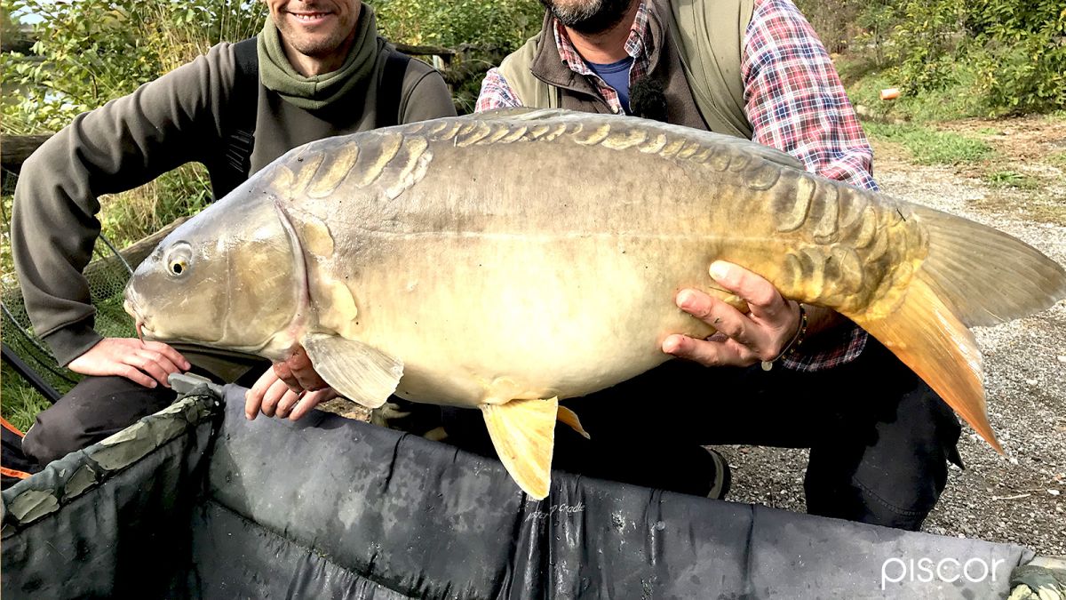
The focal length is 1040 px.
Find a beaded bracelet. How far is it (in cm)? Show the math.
Position in the image: (791, 344)
Opposite edges: (768, 370), (806, 311)
Size in pixels = √((806 - 768)² + (370 - 311)²) = 70 px
Actual size ≈ 6.5 cm
Depth = focal length · actual size / size in pixels = 1040 · 6.5 / 70 = 96.6 cm
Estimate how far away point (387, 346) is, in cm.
86.0
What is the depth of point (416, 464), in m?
1.010
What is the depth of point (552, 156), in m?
0.854
